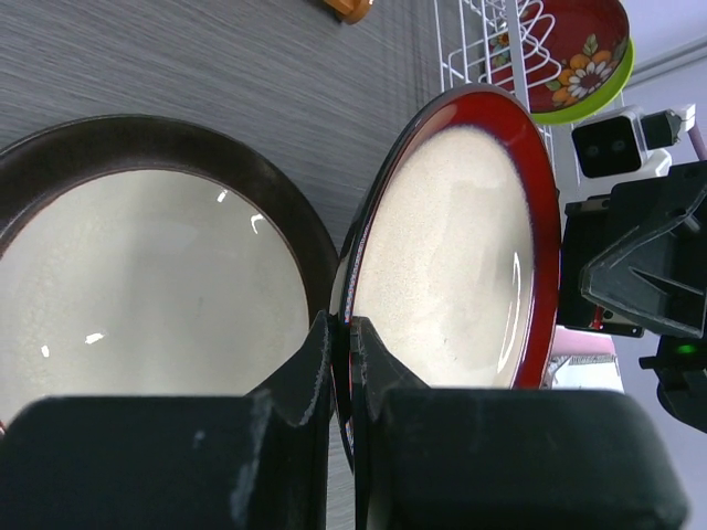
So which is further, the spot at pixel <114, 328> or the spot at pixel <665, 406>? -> spot at pixel <665, 406>
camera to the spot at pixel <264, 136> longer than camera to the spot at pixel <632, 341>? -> no
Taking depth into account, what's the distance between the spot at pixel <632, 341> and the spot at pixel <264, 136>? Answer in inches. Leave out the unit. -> 30.4
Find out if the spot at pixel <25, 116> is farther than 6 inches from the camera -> yes
